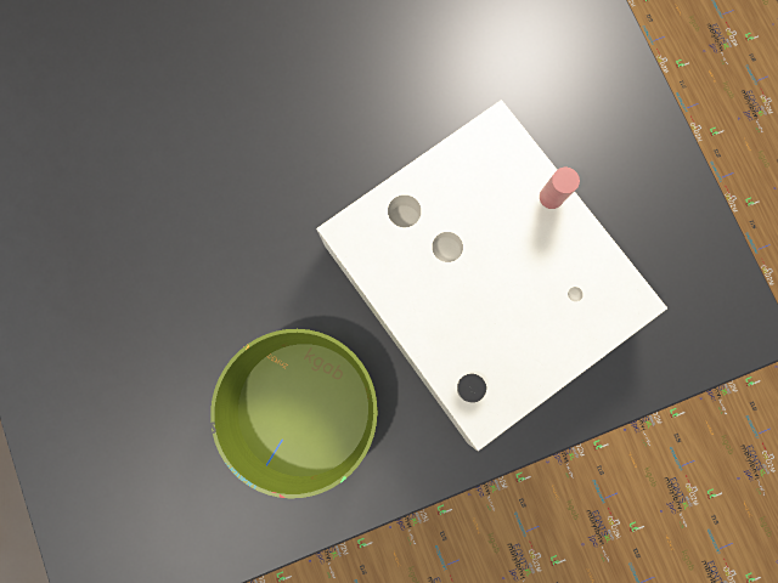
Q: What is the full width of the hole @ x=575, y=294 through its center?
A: Around 12 mm
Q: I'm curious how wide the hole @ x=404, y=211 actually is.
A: Around 26 mm
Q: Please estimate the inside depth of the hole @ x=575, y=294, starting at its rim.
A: Around 7 mm
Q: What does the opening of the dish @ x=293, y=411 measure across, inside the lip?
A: Around 120 mm
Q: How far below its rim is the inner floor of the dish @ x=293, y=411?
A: Around 50 mm
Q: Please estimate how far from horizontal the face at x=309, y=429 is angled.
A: Around 0 degrees
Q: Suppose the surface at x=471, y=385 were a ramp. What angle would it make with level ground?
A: Around 0 degrees
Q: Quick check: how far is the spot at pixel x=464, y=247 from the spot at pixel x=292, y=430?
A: Around 207 mm
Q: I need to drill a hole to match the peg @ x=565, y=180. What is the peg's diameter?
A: Around 19 mm
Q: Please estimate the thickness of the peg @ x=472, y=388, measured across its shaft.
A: Around 21 mm
